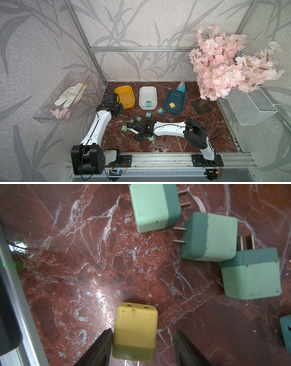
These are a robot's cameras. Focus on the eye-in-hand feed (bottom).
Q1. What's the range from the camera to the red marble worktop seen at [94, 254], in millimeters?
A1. about 123 mm

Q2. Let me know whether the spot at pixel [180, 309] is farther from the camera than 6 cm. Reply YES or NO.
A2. YES

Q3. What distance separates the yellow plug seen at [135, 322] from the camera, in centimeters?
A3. about 9.5 cm

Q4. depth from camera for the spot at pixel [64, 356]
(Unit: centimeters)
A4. about 11.9 cm

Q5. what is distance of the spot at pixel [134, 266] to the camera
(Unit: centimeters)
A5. about 12.3 cm

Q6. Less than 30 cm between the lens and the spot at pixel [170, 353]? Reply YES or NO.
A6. YES

